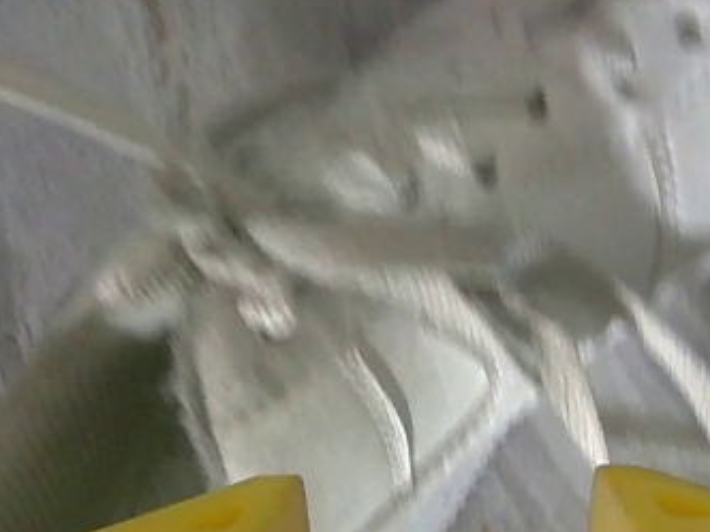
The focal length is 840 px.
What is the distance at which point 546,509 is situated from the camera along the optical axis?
7.84 inches

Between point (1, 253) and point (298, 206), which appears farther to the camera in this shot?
point (1, 253)

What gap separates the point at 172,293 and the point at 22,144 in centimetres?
22.3

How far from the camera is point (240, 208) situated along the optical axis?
0.12 meters

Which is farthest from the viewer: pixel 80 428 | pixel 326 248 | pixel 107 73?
pixel 107 73

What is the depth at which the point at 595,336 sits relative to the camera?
138 millimetres

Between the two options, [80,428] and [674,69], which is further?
[80,428]

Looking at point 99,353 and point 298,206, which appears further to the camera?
point 99,353

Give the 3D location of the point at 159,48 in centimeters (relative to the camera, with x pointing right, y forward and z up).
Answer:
(-6.6, 28.8, 7.5)

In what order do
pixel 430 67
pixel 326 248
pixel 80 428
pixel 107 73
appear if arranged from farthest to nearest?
pixel 107 73 → pixel 80 428 → pixel 430 67 → pixel 326 248

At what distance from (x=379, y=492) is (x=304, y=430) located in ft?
0.08

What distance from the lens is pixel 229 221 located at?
11.7 centimetres

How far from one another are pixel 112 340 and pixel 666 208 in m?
0.10

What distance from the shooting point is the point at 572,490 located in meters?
0.20

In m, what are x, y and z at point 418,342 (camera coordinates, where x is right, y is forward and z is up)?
(0.010, 0.130, -0.012)

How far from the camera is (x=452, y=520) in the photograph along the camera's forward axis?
0.21m

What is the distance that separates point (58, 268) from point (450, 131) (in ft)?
0.69

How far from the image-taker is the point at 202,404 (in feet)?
0.42

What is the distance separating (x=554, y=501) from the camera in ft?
0.65

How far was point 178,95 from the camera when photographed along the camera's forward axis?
280 millimetres

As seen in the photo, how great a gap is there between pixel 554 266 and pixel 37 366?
100 millimetres

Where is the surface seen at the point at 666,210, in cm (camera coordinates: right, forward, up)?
(5.2, 13.4, 0.9)

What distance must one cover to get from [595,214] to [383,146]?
0.04 m
